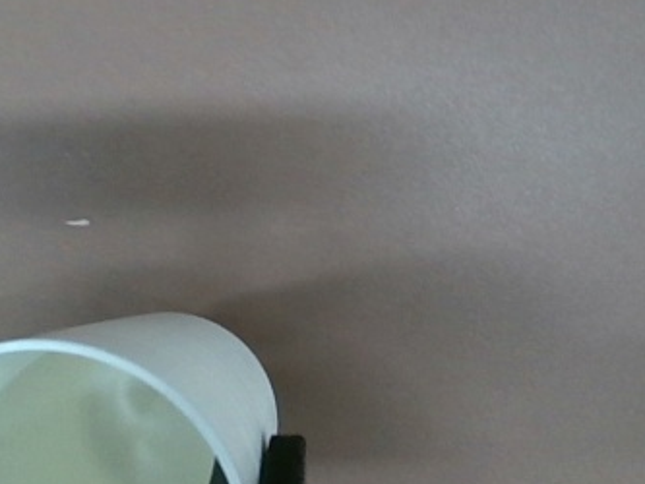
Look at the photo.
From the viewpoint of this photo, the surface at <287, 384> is 9 in away.
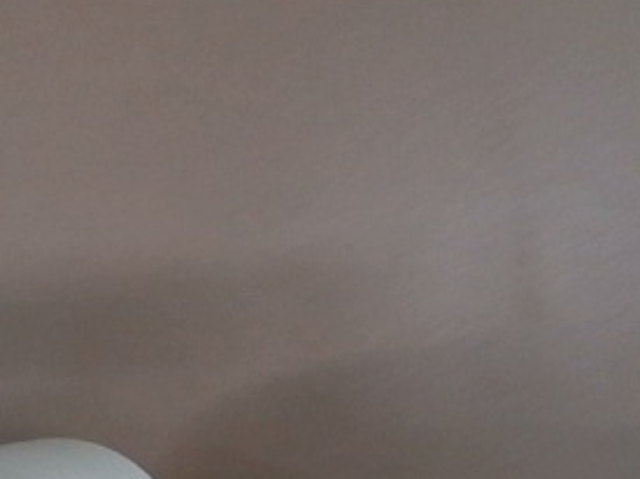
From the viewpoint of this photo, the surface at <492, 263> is 11 in away.
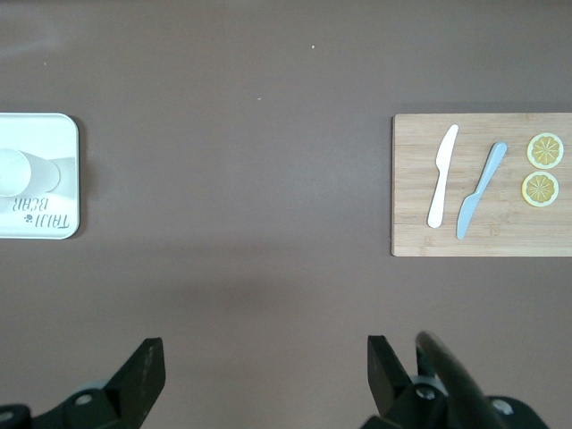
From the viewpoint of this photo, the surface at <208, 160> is 24 in away.
